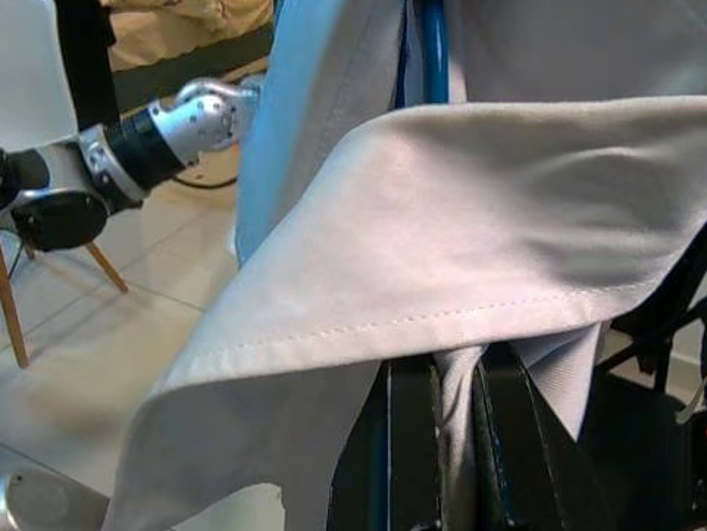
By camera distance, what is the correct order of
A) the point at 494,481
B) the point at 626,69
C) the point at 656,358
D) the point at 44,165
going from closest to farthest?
the point at 494,481, the point at 626,69, the point at 44,165, the point at 656,358

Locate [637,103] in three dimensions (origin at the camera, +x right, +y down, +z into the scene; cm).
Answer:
(3.7, -2.1, 7.5)

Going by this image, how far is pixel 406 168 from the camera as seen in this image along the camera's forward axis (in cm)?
8.6

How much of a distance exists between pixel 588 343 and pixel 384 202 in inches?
1.54

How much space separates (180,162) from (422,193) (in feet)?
1.345

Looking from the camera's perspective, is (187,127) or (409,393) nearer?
(409,393)

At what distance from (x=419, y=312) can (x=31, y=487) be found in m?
0.513

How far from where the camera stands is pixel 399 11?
118 mm

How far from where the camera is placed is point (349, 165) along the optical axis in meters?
0.088

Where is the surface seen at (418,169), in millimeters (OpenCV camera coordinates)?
(9, -14, 86)

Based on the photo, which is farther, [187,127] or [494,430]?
[187,127]

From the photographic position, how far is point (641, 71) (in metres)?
0.096

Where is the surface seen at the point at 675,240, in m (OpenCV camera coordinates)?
(0.049, -0.004, 0.087)

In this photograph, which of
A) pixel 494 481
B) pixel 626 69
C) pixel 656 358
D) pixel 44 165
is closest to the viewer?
pixel 494 481

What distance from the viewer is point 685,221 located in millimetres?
85

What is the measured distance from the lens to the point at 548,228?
3.41 inches

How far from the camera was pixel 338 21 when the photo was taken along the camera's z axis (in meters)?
0.121

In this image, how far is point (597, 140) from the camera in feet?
0.255

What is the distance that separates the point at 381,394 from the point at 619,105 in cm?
4.9

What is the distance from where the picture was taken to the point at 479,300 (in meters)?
0.084

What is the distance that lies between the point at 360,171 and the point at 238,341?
30 mm

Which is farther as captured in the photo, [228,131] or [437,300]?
[228,131]
